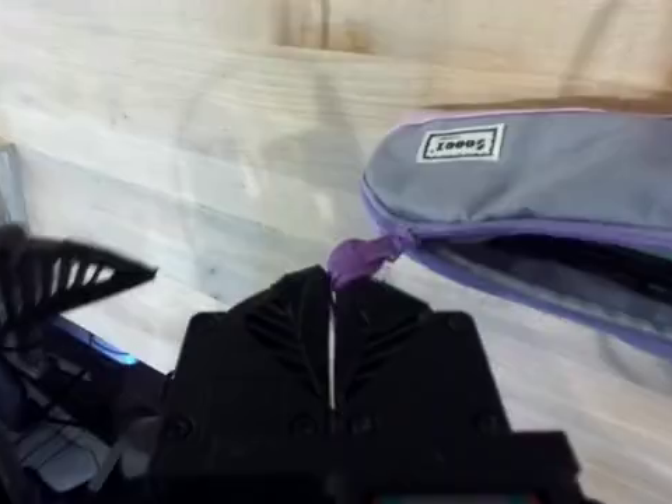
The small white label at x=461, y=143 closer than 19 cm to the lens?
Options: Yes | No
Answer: No
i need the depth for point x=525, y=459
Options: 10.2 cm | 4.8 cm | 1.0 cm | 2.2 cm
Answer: 10.2 cm
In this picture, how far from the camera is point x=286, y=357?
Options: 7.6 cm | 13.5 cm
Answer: 13.5 cm
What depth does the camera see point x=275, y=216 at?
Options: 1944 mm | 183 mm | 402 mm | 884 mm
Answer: 402 mm
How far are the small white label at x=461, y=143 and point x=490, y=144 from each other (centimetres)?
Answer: 1.4 cm.
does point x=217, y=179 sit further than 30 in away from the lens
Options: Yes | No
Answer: No
